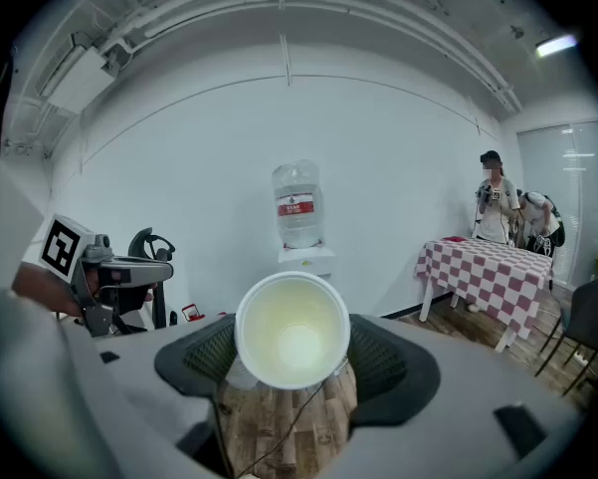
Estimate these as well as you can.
Which one's nearer, pixel 332,300 or pixel 204,148? Use a full sentence.
In the depth comparison of pixel 332,300 and pixel 204,148, the closer one is pixel 332,300.

Which one's nearer, pixel 350,174 or the yellow cup at 291,330? Use a full sentence.
In the depth comparison of pixel 350,174 and the yellow cup at 291,330, the closer one is the yellow cup at 291,330.

Which one's nearer, pixel 279,191 or pixel 332,334? Use a full sentence.
In the depth comparison of pixel 279,191 and pixel 332,334, the closer one is pixel 332,334.

depth of pixel 345,247
A rough figure will do. Tell me briefly.
In camera coordinates, pixel 345,247 has a depth of 999 millimeters.

